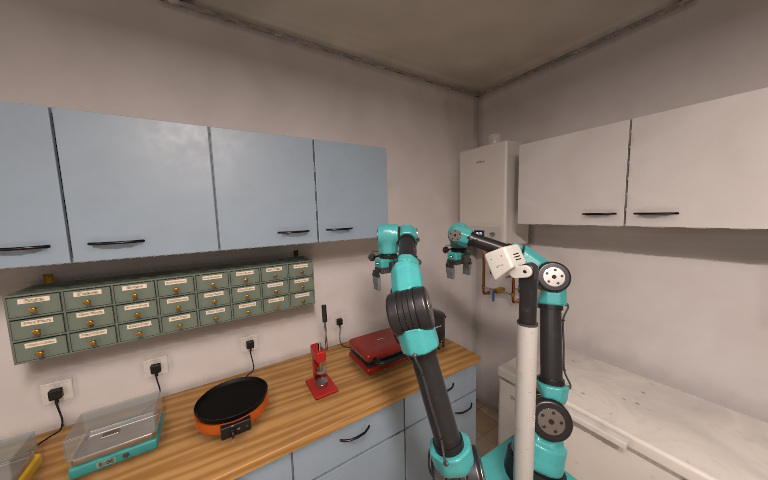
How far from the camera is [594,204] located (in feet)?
4.369

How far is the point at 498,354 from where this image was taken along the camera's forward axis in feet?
7.350

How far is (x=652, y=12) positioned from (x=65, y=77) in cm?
257.5

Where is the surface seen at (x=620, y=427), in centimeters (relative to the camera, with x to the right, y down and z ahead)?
(92.9, 73.7, 106.3)

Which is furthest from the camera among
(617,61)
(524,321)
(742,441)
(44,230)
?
(617,61)

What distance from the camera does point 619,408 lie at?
1.162m

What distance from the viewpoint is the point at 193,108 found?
1229 millimetres

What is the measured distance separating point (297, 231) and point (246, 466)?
33.24 inches

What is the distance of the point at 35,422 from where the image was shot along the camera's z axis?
1.040m

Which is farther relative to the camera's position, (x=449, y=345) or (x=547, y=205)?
(x=449, y=345)

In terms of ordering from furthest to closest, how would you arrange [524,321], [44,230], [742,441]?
[742,441] > [44,230] > [524,321]

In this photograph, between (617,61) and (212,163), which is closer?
(212,163)

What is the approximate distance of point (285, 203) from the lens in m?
1.186

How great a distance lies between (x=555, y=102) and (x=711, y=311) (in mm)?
1369

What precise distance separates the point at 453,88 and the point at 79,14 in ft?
6.529

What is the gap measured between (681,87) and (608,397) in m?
1.486

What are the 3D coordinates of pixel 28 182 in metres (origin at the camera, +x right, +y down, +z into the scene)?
(-1.046, -0.169, 0.796)

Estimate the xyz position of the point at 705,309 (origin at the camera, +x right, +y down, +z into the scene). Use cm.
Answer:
(150.3, 32.5, 126.4)

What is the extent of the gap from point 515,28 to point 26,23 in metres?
2.033

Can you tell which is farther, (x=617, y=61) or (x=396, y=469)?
(x=617, y=61)

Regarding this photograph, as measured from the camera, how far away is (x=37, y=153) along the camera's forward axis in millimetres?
801

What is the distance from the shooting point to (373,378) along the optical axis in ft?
4.387

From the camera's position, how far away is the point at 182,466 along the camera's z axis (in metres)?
0.892
